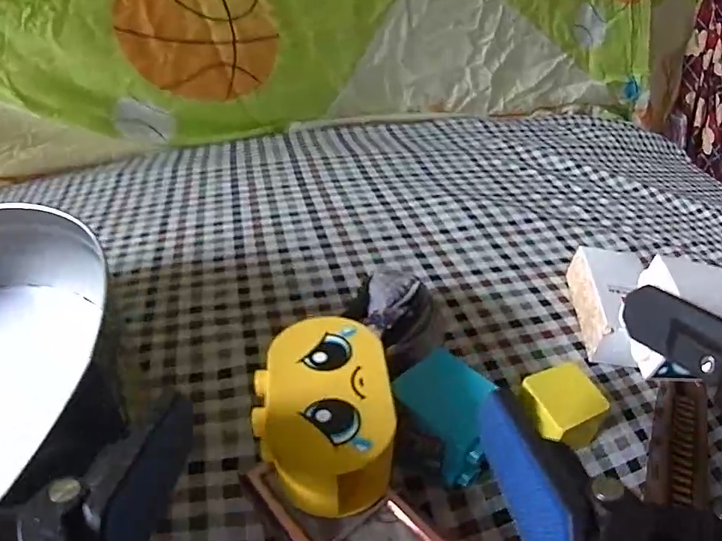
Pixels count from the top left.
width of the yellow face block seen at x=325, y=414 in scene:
4.1 centimetres
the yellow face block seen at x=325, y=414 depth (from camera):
12.7 centimetres
